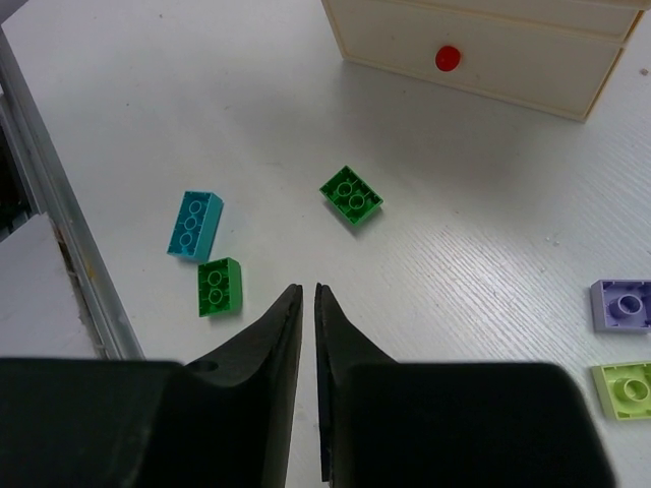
Prompt: On a round trip from its current spot to the small teal brick seen at (195, 228) and back, does the gripper's return leg head left in the camera view?
A. yes
B. no
Response: B.

Prompt: Suppose wrapping paper unrolled sideways across the frame reached the small teal brick seen at (195, 228) first and the green lego seen at (347, 190) second. Which edge, right or left, did it start at?
A. left
B. right
Response: A.

